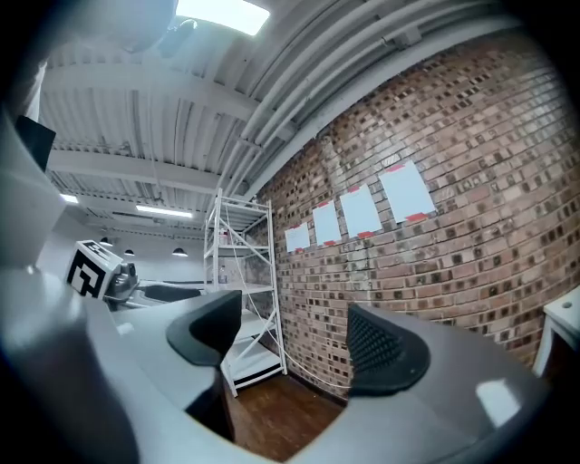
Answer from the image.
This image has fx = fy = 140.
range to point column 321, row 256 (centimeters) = 98.7
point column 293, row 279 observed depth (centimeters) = 119.6
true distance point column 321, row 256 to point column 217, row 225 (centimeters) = 92.5
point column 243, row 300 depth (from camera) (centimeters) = 201.6
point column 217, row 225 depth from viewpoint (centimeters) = 114.7
